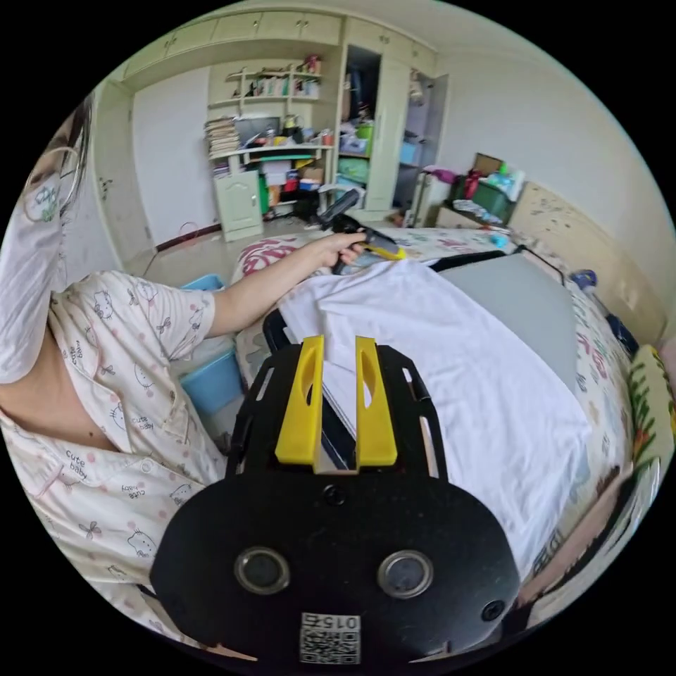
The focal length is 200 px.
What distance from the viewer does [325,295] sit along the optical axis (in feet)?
1.56

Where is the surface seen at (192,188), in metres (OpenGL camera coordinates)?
(-2.181, 2.370, -2.002)

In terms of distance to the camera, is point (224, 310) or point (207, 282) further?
point (207, 282)

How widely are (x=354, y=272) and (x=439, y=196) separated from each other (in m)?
2.95

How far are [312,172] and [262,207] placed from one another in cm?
89.3

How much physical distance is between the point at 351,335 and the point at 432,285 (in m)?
0.34

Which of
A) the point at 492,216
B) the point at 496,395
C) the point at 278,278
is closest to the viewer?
the point at 496,395

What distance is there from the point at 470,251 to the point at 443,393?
107.4 centimetres

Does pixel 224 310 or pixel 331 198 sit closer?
pixel 224 310

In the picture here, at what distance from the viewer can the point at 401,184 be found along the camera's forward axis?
9.580ft

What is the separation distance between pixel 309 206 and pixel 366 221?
1050 mm

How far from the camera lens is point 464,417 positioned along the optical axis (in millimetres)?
295

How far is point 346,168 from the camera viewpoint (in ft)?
7.67

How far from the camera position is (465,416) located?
296 millimetres

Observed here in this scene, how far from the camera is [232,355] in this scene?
750 millimetres

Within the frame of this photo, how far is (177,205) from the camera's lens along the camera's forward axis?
2061 millimetres

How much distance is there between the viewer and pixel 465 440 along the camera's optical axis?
0.27 metres

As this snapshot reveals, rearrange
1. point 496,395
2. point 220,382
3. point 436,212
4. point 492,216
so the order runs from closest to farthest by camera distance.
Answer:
point 496,395, point 220,382, point 492,216, point 436,212

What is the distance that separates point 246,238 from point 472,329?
3.03 meters

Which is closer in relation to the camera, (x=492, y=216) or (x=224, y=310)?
(x=224, y=310)

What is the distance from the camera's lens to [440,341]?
1.310 ft

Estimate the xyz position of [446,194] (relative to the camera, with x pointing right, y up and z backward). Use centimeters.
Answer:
(165.8, 221.2, -219.9)

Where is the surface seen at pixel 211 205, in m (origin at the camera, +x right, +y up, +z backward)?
(-1.994, 2.229, -2.383)
